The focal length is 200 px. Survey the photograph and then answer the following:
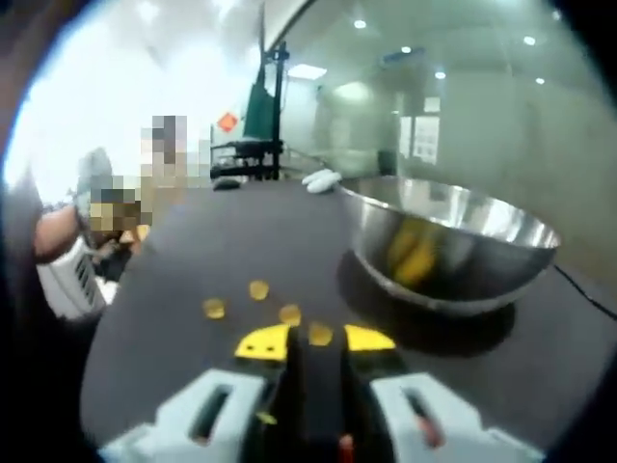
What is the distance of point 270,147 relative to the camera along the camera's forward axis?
0.886 metres

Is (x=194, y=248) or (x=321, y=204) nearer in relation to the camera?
(x=194, y=248)

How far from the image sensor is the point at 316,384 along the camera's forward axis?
91 millimetres

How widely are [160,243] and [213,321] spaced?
0.650 ft

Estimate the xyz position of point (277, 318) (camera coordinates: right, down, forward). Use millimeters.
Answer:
(-30, 63, 139)

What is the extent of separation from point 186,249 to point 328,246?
189mm

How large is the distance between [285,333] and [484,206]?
239 millimetres

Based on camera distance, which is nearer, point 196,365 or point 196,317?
point 196,365

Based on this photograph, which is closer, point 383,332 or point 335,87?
point 383,332

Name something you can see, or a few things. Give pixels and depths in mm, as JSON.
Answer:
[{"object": "bowl", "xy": [453, 253], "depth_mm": 71}]

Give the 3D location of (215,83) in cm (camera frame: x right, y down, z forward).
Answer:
(-148.3, -218.4, 206.9)

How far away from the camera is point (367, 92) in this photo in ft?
2.270

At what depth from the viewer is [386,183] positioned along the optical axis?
21.5 cm

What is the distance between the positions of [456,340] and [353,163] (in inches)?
35.72

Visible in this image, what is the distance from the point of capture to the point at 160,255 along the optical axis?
0.683 ft

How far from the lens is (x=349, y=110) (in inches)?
33.00

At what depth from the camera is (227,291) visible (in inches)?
6.39

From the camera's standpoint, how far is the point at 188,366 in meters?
0.088
